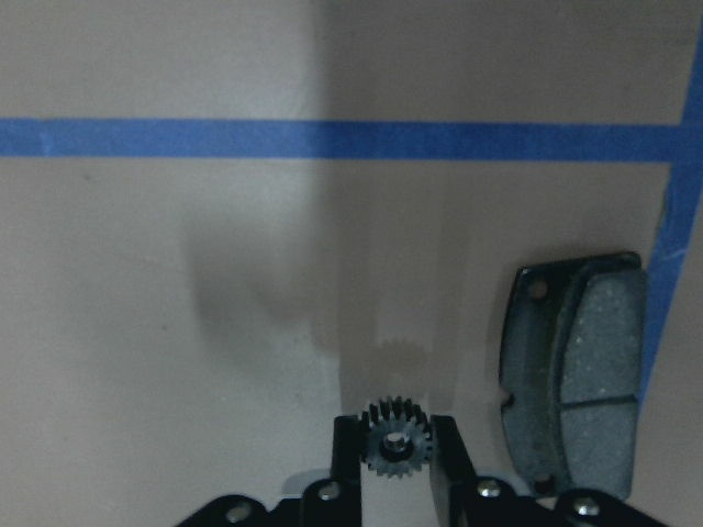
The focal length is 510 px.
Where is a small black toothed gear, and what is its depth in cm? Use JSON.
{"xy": [397, 428], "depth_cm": 15.8}
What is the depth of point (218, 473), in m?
0.200
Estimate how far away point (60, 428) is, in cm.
18.9
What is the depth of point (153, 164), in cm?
15.0
